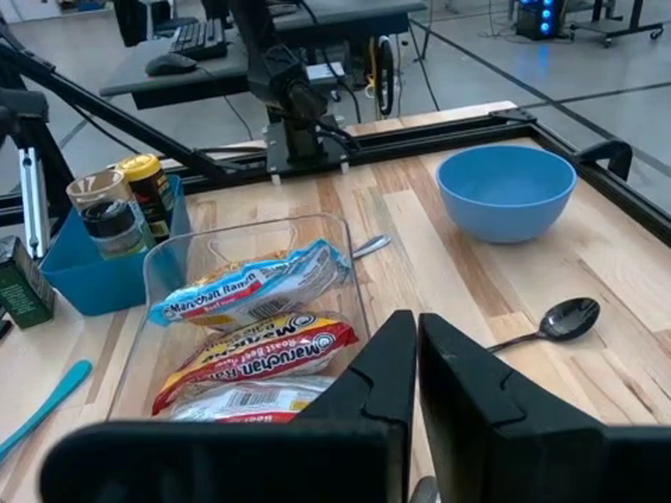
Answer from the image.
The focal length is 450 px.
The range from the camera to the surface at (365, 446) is 3.4 cm.
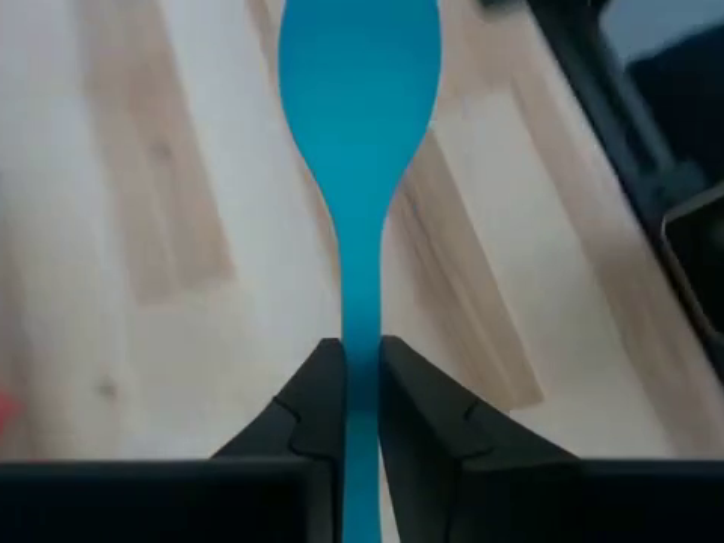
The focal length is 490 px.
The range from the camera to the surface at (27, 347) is 16.9 cm.
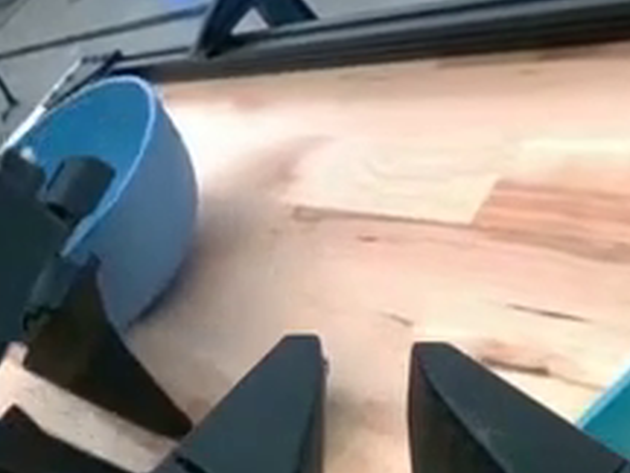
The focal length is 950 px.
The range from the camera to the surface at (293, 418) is 8.1 cm.
